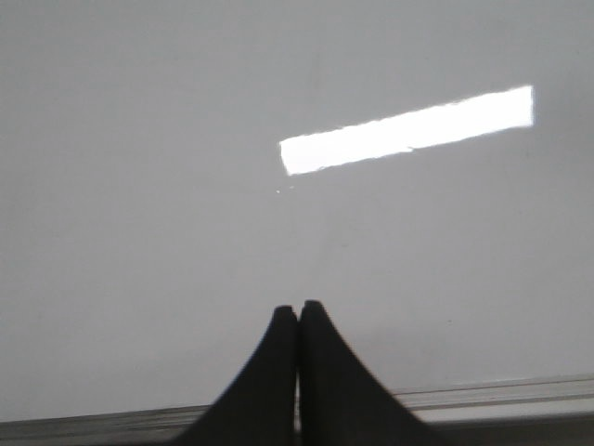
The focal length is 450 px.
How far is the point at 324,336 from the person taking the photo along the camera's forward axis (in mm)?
95

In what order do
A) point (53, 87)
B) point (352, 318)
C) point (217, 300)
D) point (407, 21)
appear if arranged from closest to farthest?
point (352, 318) → point (217, 300) → point (407, 21) → point (53, 87)

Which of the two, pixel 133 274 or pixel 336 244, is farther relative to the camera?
pixel 133 274

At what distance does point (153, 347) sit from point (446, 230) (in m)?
0.197

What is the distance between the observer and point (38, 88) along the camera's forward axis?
383 millimetres

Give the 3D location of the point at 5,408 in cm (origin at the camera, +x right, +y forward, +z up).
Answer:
(-19.6, 30.3, -12.9)

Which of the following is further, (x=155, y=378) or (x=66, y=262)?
(x=66, y=262)

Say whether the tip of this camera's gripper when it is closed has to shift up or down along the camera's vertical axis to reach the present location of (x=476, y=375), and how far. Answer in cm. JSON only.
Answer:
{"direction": "down", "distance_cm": 5.5}

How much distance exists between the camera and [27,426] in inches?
11.58

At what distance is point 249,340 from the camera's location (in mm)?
279

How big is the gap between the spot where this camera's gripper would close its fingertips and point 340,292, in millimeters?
161

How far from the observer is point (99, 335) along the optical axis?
0.994 feet

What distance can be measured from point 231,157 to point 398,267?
0.138 m

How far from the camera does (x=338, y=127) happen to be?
0.310 m

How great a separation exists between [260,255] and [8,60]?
0.299 meters

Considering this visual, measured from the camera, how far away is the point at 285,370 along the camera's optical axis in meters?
0.083

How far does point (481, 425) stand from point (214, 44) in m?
0.312

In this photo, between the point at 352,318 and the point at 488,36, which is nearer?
the point at 352,318

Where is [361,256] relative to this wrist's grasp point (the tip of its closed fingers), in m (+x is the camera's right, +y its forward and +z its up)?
(0.037, 0.162, 0.005)

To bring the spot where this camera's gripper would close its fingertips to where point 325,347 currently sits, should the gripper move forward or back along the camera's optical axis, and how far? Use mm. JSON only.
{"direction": "back", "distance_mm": 27}

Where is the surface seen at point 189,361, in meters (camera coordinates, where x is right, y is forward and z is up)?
(-0.069, 0.284, -0.092)

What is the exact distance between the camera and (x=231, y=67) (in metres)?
0.345

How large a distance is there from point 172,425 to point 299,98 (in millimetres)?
225

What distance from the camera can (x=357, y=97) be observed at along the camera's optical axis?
0.314 meters

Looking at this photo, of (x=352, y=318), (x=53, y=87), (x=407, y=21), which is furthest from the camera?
(x=53, y=87)

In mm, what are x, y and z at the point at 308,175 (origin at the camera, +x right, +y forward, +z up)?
(5, 304, 26)

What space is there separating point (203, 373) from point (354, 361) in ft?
0.715
